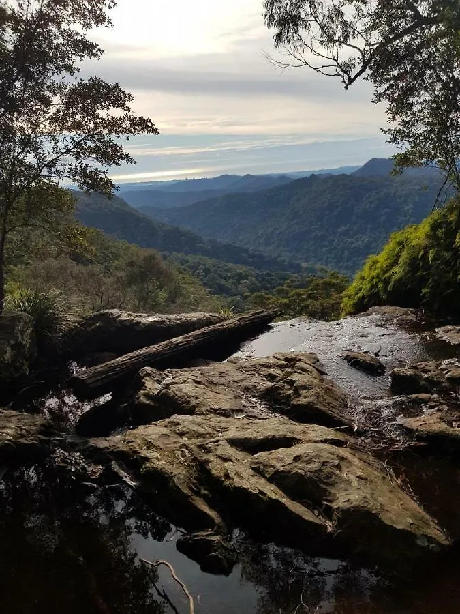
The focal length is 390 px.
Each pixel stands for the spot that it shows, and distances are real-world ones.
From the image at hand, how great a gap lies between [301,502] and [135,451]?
2.87 metres

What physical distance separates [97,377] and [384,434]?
6808mm

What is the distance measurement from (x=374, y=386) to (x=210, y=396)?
4344 millimetres

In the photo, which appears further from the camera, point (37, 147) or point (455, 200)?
point (455, 200)

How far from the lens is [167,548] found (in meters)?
5.28

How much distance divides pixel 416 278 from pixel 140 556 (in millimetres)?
15371

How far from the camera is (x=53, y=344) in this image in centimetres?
1302

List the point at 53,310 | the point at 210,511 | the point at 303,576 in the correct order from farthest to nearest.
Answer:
the point at 53,310 → the point at 210,511 → the point at 303,576

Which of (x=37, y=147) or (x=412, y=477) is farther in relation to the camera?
(x=37, y=147)

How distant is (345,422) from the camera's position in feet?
26.5

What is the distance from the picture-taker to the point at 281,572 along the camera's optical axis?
15.8 ft

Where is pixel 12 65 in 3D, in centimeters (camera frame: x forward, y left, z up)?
(1100, 615, 681)

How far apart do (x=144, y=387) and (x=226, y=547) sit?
4.63 meters

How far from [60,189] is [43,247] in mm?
2076

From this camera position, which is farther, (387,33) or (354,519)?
(387,33)

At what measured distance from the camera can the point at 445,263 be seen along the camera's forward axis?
15477 mm

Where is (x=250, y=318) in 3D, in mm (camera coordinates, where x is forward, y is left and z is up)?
(14859, -781, -455)

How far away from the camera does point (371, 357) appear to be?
11.4m

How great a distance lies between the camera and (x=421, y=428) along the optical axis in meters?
7.30

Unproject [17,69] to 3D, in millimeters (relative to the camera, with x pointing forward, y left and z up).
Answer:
(11070, 6049, 6757)

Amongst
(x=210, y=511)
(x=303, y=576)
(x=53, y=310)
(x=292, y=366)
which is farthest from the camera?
(x=53, y=310)

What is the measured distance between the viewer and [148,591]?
4.57 m

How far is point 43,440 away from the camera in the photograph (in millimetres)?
7414
